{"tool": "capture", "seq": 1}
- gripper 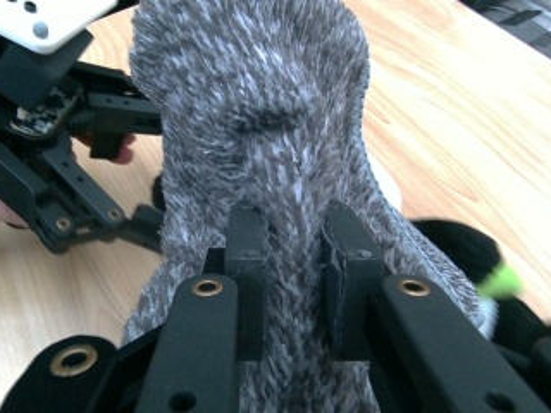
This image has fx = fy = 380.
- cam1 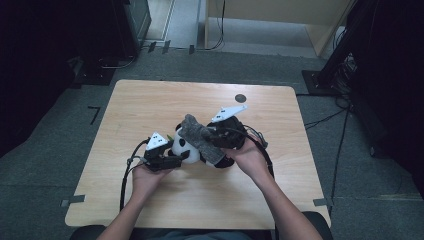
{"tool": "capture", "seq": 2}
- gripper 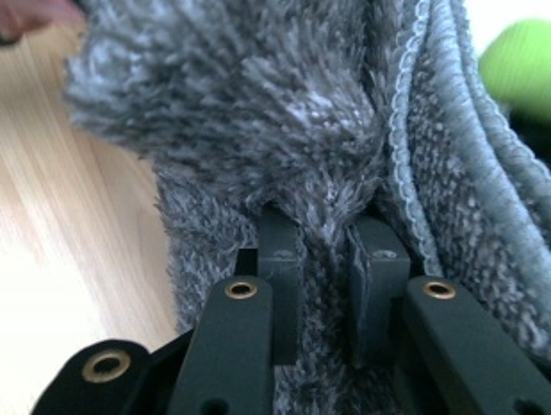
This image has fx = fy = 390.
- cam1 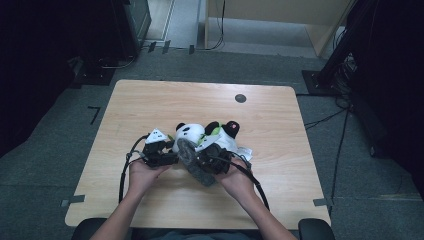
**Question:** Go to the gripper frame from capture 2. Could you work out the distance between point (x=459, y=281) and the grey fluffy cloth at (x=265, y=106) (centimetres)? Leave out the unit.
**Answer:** 5.7

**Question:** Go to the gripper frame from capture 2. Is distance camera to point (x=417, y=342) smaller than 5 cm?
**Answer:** Nope.

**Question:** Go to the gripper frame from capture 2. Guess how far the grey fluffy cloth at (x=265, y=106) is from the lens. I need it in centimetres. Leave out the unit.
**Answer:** 8.4

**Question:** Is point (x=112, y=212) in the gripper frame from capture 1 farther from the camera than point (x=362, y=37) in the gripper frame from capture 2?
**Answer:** Yep.

